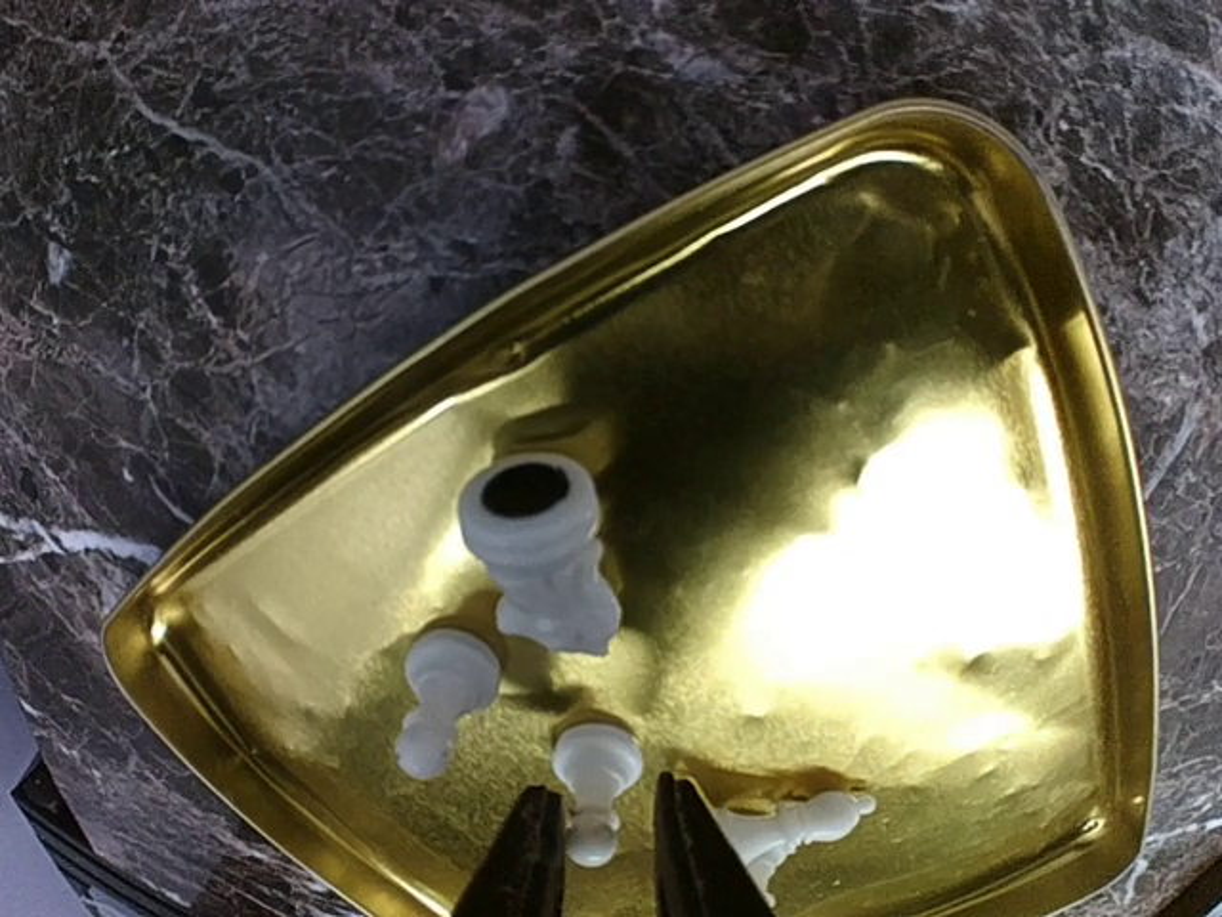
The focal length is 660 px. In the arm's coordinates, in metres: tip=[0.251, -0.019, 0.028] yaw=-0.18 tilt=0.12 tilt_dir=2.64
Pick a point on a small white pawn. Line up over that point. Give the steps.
Small white pawn: at (596, 765)
Spot straight below the gripper: (618, 747)
Error right in the image: about -0.004 m
Error up in the image: about -0.003 m
Image right, in the arm's axes = (cos(yaw), sin(yaw)) = (cos(-0.18), sin(-0.18)) = (0.984, -0.179)
Image up, in the arm's axes = (-sin(yaw), cos(yaw)) = (0.179, 0.984)
Move = error right * image right + error up * image up = -0.004 * (0.984, -0.179) + (-0.003) * (0.179, 0.984) = (-0.004, -0.002) m
New position = tip + move = (0.251, -0.019) + (-0.004, -0.002) = (0.247, -0.021) m
Distance to move = sqrt((-0.004)^2 + (-0.002)^2) = 0.004 m
Lined up before moving (within 0.02 m)? 0.004 < 0.02, so yes
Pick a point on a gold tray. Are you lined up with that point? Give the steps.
Gold tray: at (1070, 383)
Spot straight below the gripper: (618, 747)
Error right in the image: about 0.060 m
Error up in the image: about 0.067 m
Image right, in the arm's axes = (cos(yaw), sin(yaw)) = (cos(-0.18), sin(-0.18)) = (0.984, -0.179)
Image up, in the arm's axes = (-sin(yaw), cos(yaw)) = (0.179, 0.984)
Move = error right * image right + error up * image up = 0.060 * (0.984, -0.179) + 0.067 * (0.179, 0.984) = (0.071, 0.055) m
New position = tip + move = (0.251, -0.019) + (0.071, 0.055) = (0.322, 0.036) m
Distance to move = sqrt(0.071^2 + 0.055^2) = 0.090 m
Lined up (within 0.02 m)? 0.090 >= 0.02, so no
